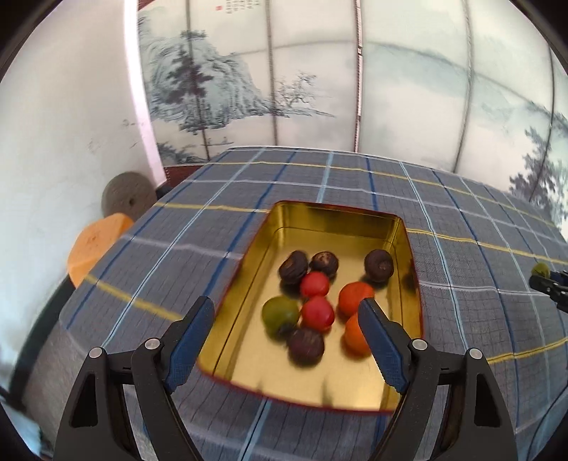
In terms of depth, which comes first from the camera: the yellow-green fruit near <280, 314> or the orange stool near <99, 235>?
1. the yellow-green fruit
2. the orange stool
1
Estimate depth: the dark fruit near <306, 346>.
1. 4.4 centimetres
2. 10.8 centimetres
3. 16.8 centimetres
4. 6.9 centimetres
3
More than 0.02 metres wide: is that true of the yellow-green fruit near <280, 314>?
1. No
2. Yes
2
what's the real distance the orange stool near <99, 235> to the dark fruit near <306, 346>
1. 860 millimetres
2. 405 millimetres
1
